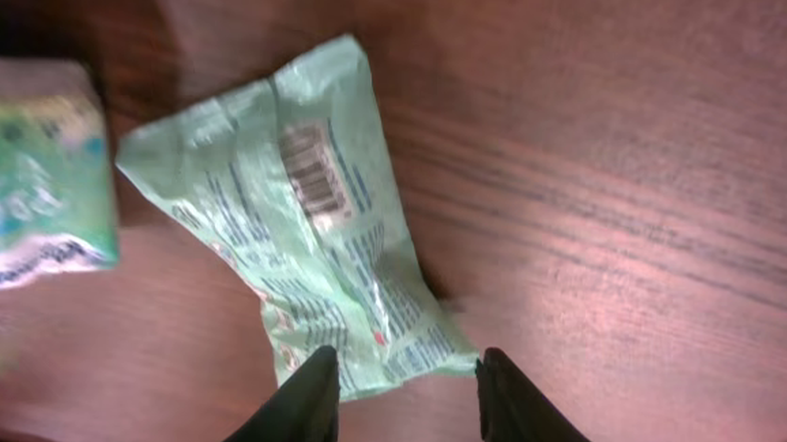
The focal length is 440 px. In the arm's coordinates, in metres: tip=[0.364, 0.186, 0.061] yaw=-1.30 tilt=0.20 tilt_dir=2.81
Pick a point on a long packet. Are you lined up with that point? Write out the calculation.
Long packet: at (262, 166)
Spot straight below the gripper: (431, 197)
Gap right in the image ≈ -0.048 m
Gap up in the image ≈ 0.021 m
Image right, in the arm's axes = (cos(yaw), sin(yaw)) = (cos(-1.30), sin(-1.30)) = (0.267, -0.964)
Image up, in the arm's axes = (-sin(yaw), cos(yaw)) = (0.964, 0.267)
Move = gap right · image right + gap up · image up = -0.048 · (0.267, -0.964) + 0.021 · (0.964, 0.267) = (0.007, 0.052) m
Target = tip + move = (0.364, 0.186) + (0.007, 0.052) = (0.371, 0.238) m
Distance to move = √(0.007² + 0.052²) = 0.052 m
Lined up (within 0.02 m)? 0.052 ≥ 0.02, so no
